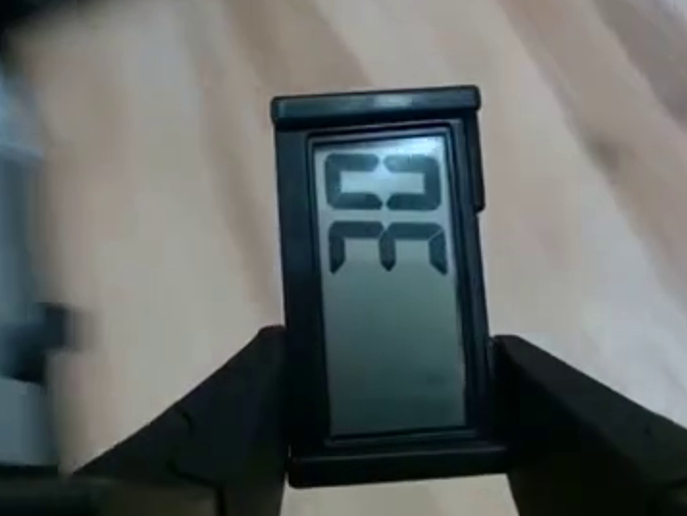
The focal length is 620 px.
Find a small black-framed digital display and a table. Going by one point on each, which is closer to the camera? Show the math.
Small black-framed digital display: pixel (381, 283), depth ≈ 10.4 cm
Table: pixel (682, 191), depth ≈ 29.8 cm
Compare the depths: 10.4 < 29.8
Closer: small black-framed digital display
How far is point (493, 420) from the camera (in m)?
0.099
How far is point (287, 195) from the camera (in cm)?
10.8
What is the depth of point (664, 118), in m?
0.313
